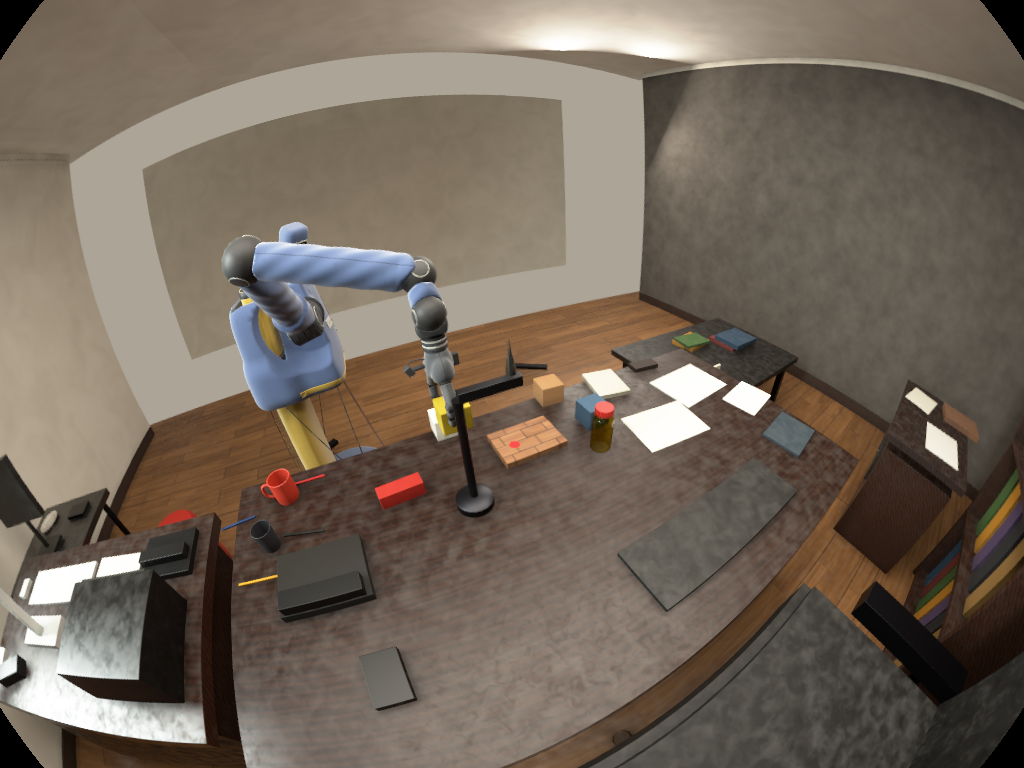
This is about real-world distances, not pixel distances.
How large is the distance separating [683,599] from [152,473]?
379.3cm

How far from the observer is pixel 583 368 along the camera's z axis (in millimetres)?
3109

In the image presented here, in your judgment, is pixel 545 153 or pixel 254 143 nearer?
pixel 254 143

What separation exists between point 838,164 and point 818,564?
2.96 m

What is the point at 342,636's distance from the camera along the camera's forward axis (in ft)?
2.09

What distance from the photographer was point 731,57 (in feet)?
6.51

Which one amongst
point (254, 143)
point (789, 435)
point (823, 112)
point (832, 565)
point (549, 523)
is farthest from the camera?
point (254, 143)

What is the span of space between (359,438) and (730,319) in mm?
3714

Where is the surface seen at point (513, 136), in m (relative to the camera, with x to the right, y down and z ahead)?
(0.023, -3.838, 4.768)

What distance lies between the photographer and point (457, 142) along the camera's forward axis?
4486 millimetres

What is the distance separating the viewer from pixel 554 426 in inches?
50.28

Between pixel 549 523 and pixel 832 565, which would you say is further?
pixel 832 565

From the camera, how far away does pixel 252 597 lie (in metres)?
0.68

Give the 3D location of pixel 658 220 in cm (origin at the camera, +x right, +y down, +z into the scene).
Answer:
(176.3, -196.7, 385.1)

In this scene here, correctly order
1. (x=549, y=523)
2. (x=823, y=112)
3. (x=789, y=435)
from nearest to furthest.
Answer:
1. (x=549, y=523)
2. (x=789, y=435)
3. (x=823, y=112)

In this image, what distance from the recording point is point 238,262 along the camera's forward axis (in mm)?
606

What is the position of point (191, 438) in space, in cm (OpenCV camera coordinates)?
(-297.3, 50.6, 244.1)

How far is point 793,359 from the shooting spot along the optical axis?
2187 millimetres

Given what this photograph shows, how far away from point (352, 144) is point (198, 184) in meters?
2.26

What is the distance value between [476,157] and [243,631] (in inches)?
226.61

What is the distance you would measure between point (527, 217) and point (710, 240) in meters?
3.17

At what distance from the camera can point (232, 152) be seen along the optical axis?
311.6cm

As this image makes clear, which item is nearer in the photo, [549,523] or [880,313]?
[549,523]
